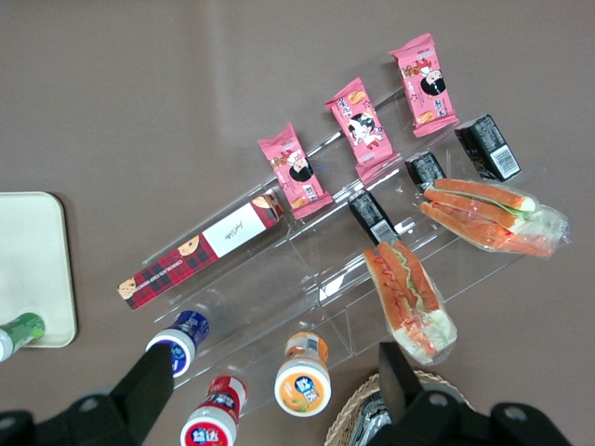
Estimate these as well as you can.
1. How far must I push the gripper forward so the fingertips line up with the sandwich seen at (x=488, y=216)?
Looks like 15.9 cm.
2. quick check: the sandwich seen at (x=488, y=216) left or right of the tool tip
Right, as far as I can tell.
3. The sandwich seen at (x=488, y=216) - up or down from the tool axis in the wrist image?
Move up in the image.
